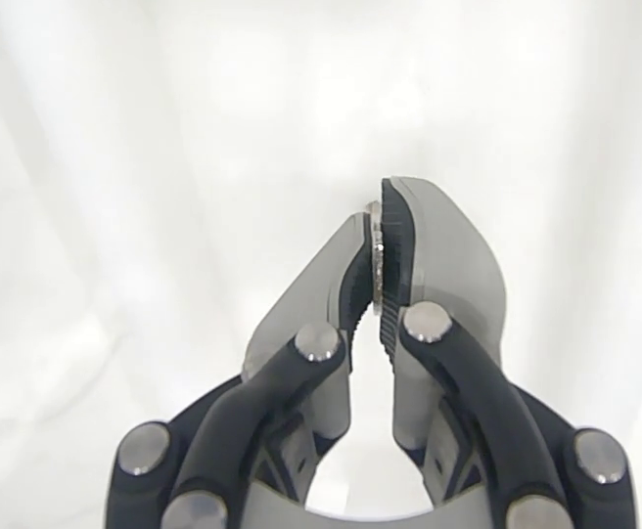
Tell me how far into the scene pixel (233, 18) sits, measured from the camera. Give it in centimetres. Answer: 16.1 cm
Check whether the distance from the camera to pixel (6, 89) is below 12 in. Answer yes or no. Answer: Yes
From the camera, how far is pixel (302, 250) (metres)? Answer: 0.208 m
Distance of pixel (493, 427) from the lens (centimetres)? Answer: 7.2 cm
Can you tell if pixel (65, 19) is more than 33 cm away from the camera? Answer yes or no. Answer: No
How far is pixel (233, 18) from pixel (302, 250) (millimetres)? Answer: 98 mm
